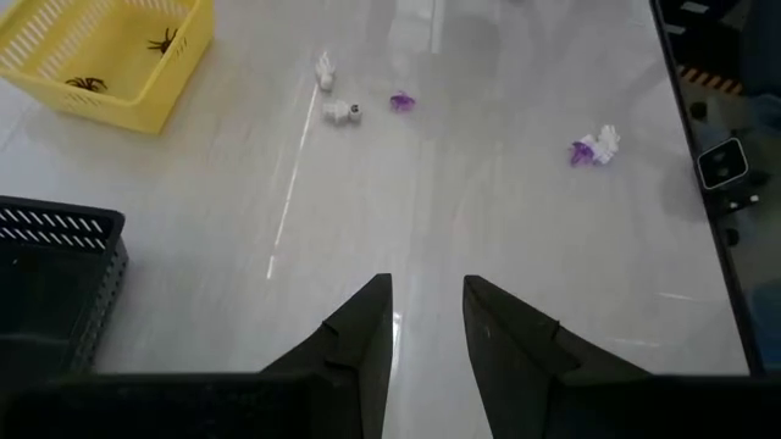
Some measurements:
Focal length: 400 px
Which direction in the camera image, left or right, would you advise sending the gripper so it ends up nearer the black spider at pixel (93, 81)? left
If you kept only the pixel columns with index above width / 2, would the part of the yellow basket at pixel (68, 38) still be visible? no
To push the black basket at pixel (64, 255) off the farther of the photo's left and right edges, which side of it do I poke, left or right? left
